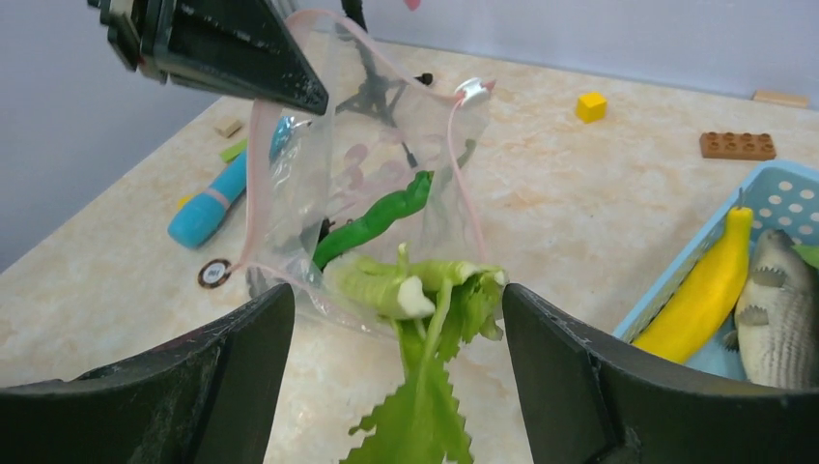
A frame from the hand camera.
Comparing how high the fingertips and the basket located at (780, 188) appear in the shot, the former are lower.
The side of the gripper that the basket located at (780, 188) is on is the right.
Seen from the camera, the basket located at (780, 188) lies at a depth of 33.7 cm.
